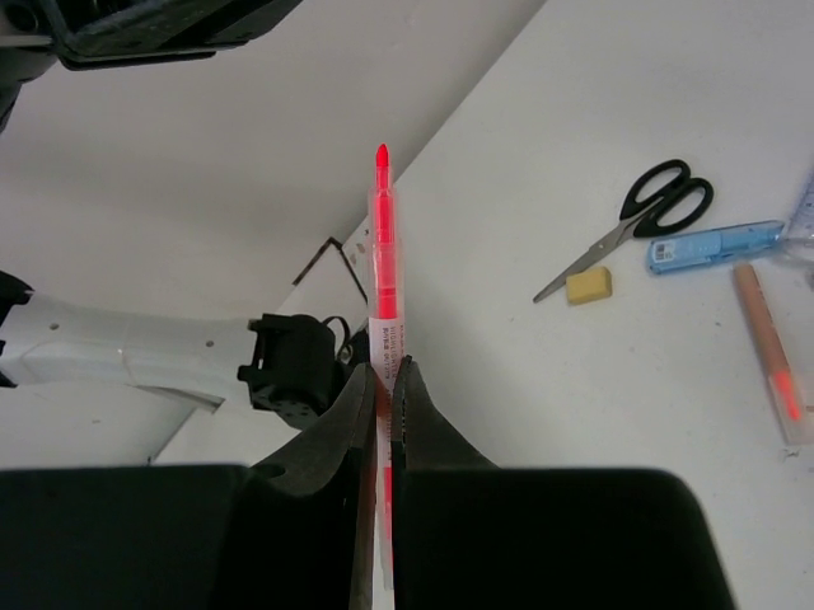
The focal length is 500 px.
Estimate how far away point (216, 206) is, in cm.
64.9
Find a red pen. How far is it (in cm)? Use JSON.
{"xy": [386, 295], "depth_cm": 13.1}
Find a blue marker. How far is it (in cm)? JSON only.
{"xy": [705, 248], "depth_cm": 33.3}
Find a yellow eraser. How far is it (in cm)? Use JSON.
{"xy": [586, 286], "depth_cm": 38.8}
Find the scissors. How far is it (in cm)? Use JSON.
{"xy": [640, 215], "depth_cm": 38.8}
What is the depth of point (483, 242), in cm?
50.8
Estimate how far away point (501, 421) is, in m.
0.41
